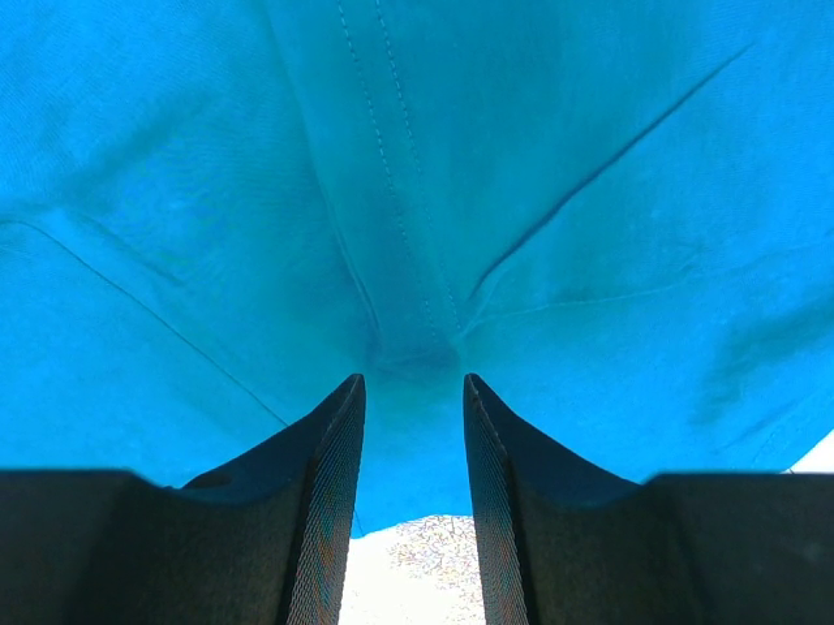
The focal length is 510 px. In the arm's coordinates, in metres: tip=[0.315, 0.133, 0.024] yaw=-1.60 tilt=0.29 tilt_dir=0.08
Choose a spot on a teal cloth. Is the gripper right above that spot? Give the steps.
Teal cloth: at (267, 201)
Going straight down, the gripper lands at: (414, 359)
Gap right in the image ≈ -0.038 m
Gap up in the image ≈ 0.051 m
Image right, in the arm's axes = (cos(yaw), sin(yaw)) = (cos(-1.60), sin(-1.60)) = (-0.029, -1.000)
Image up, in the arm's axes = (-sin(yaw), cos(yaw)) = (1.000, -0.029)
Move = gap right × image right + gap up × image up = -0.038 × (-0.029, -1.000) + 0.051 × (1.000, -0.029) = (0.052, 0.037) m
New position = tip + move = (0.315, 0.133) + (0.052, 0.037) = (0.367, 0.170) m
Length of the move = √(0.052² + 0.037²) = 0.064 m
Lined up (within 0.02 m)? 0.064 ≥ 0.02, so no
